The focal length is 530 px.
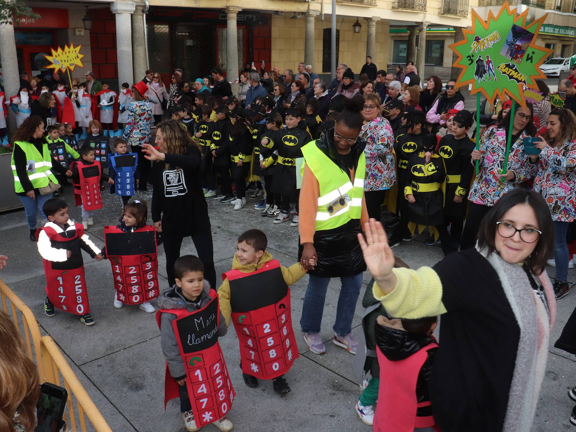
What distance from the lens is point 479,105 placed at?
549 centimetres

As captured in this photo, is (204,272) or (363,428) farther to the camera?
(204,272)

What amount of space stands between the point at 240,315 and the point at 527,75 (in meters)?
3.64

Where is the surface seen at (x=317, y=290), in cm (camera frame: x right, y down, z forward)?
(23, 56, 400)

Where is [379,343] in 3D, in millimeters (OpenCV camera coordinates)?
(424, 594, 2456)

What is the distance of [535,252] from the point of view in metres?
2.19

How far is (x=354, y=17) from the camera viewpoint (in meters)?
26.2

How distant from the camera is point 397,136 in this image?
6.95 metres

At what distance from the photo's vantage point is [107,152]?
8.68m

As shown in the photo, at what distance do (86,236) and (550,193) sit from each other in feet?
14.7

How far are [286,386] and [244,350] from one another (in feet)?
1.35

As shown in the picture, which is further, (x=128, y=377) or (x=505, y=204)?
(x=128, y=377)

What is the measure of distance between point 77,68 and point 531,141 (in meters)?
16.5

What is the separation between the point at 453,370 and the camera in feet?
7.05

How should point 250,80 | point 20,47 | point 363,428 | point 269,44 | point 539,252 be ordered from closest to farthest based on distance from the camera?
point 539,252 < point 363,428 < point 250,80 < point 20,47 < point 269,44

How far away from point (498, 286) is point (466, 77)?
400 cm

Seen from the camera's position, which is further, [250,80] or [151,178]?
[250,80]

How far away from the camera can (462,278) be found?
2058 mm

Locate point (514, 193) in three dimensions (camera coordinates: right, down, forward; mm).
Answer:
(946, -95, 2205)

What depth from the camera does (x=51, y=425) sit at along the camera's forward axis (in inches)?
70.0

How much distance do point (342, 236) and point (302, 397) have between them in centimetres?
118

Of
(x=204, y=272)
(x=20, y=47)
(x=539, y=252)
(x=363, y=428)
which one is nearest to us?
(x=539, y=252)

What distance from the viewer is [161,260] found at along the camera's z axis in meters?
6.30
